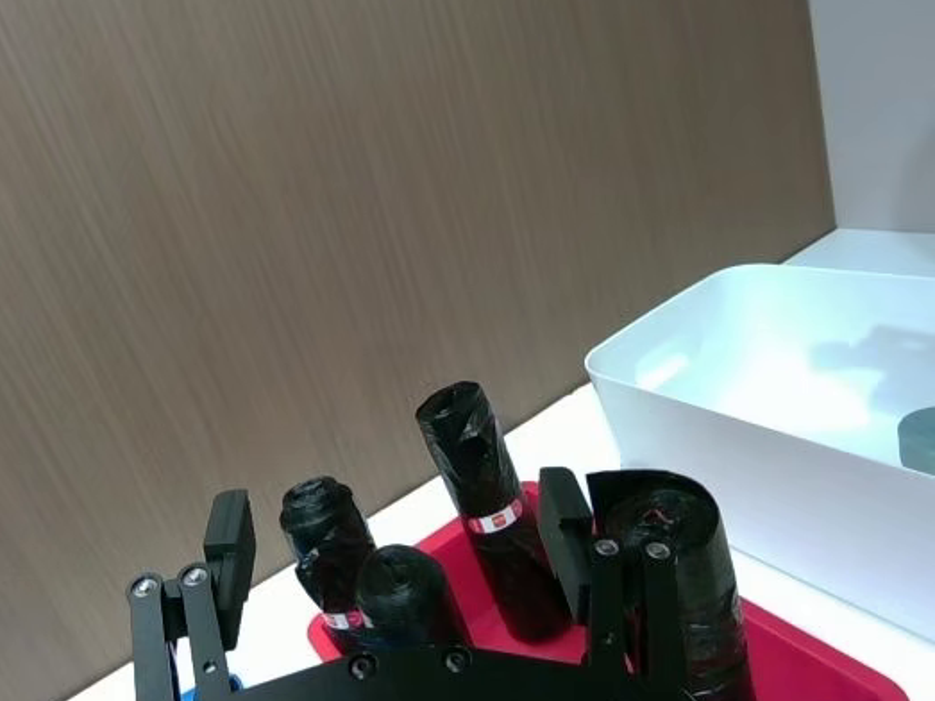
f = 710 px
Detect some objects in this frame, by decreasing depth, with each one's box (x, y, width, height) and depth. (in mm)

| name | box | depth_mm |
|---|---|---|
| white plastic bin | [586, 265, 349, 375] | 564 |
| black wrapped bottle | [417, 381, 153, 261] | 396 |
| black wrapped bottle | [281, 476, 94, 177] | 362 |
| black wrapped bottle | [356, 545, 112, 102] | 279 |

